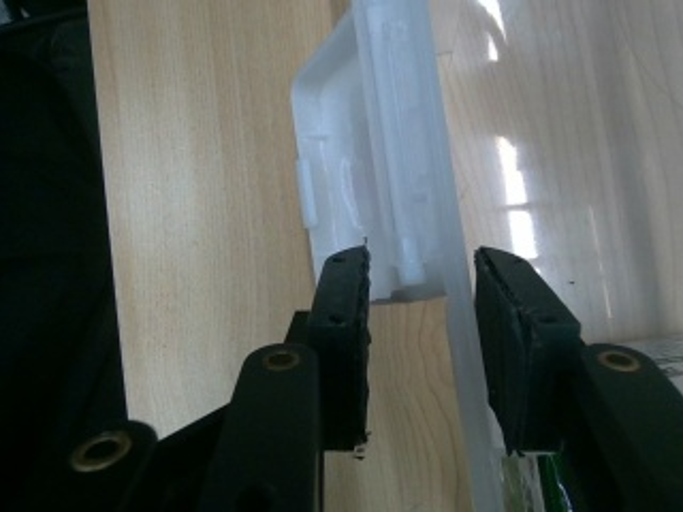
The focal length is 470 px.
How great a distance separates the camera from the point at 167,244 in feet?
0.65

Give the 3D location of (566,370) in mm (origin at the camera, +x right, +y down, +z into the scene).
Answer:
(36, 18, 72)

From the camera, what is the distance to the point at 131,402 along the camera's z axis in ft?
0.64

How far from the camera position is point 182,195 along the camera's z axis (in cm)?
19.7

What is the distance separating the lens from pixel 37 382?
0.25 meters

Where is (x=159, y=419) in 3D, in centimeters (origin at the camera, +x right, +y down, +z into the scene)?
(-7.2, 6.5, 19.2)

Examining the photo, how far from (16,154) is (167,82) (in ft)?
0.32

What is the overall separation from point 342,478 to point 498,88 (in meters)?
0.17

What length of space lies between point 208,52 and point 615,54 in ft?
0.55

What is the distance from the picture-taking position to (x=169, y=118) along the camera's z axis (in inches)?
7.91

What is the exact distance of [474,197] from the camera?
17.9 cm

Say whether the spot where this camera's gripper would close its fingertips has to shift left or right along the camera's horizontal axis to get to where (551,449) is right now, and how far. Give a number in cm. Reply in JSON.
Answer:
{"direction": "right", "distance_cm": 1.7}

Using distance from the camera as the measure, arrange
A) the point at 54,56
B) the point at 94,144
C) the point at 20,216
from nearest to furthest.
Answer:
the point at 20,216, the point at 94,144, the point at 54,56

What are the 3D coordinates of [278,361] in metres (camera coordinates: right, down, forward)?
(-0.010, 0.017, 0.075)

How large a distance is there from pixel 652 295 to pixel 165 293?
7.52 inches

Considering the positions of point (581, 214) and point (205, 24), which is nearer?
point (581, 214)

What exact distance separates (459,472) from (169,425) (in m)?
0.12

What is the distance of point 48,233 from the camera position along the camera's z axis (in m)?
0.24

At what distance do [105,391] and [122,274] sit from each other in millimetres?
110

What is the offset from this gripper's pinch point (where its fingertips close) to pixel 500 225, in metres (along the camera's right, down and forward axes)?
(0.043, -0.019, 0.066)

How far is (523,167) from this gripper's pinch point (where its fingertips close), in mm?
94

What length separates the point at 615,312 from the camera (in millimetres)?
167

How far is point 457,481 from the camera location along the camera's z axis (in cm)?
17.2

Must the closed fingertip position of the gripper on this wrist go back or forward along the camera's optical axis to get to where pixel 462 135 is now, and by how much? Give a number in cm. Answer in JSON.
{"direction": "forward", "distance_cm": 7.0}

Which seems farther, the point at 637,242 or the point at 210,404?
the point at 210,404

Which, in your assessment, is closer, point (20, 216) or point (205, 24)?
point (205, 24)

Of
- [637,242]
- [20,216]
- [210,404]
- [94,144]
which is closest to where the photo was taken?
[637,242]
